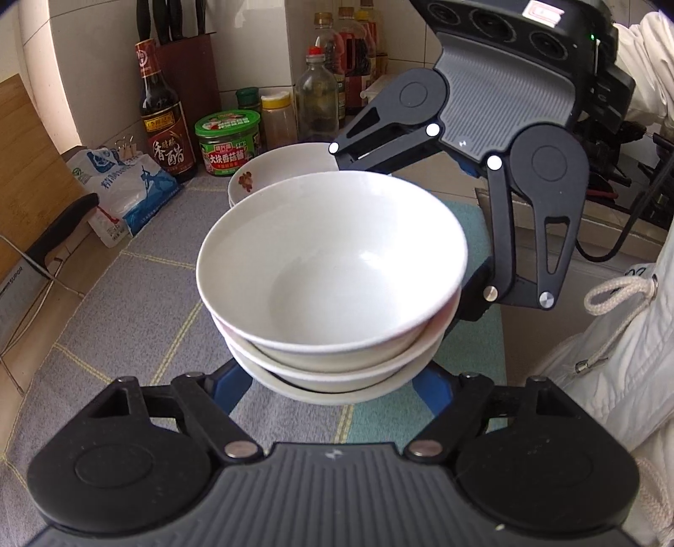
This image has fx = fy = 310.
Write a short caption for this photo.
A gripper holds a stack of white bowls above a kitchen counter, with condiments in the background.

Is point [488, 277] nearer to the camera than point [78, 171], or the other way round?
Point [488, 277].

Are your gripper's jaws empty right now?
No, they are holding some stacked bowls.

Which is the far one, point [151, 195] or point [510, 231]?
Point [151, 195].

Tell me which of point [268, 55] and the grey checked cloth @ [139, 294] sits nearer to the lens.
The grey checked cloth @ [139, 294].

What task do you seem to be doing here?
Moving or stacking bowls

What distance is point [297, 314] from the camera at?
5.8 in.

